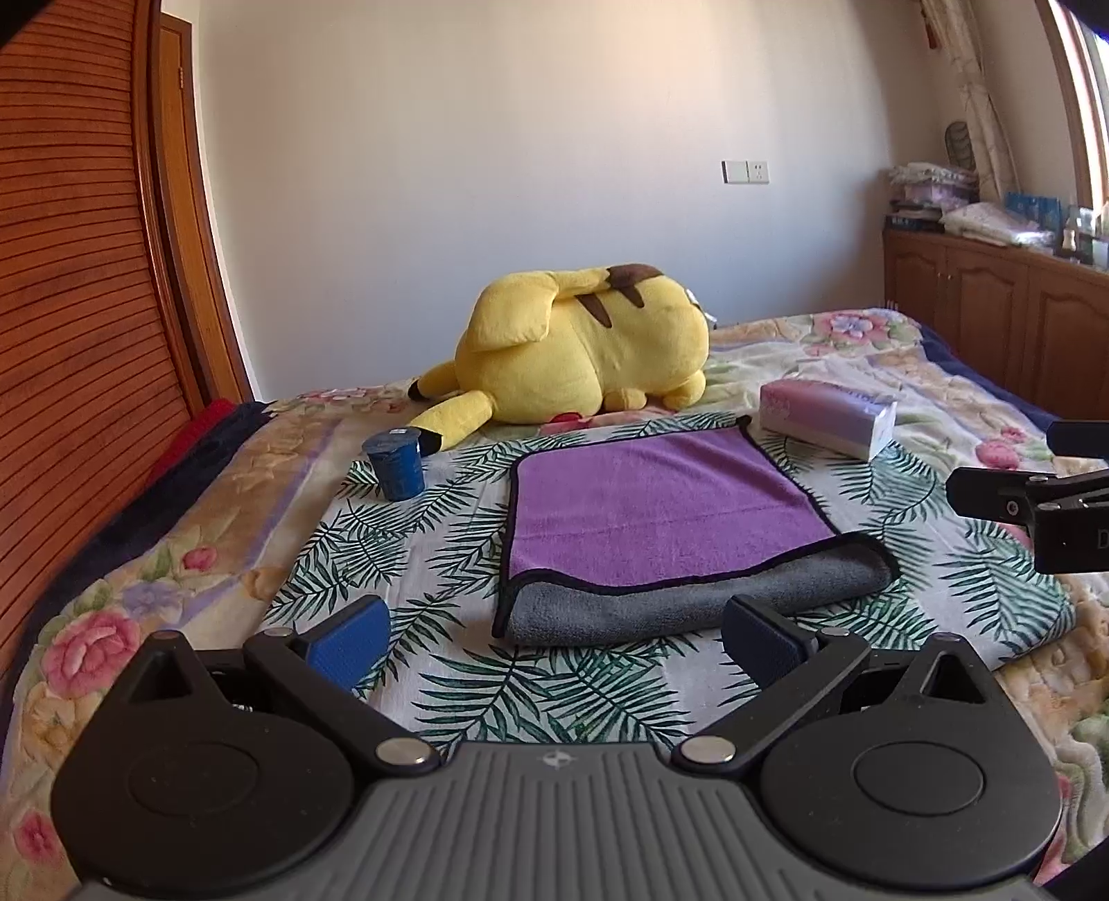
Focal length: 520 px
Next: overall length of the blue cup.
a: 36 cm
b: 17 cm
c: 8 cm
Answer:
c
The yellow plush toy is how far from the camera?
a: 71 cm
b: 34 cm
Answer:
a
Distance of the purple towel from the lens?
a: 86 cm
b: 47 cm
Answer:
b
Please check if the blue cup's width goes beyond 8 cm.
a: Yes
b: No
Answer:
b
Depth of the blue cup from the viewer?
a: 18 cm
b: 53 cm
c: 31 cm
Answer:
b
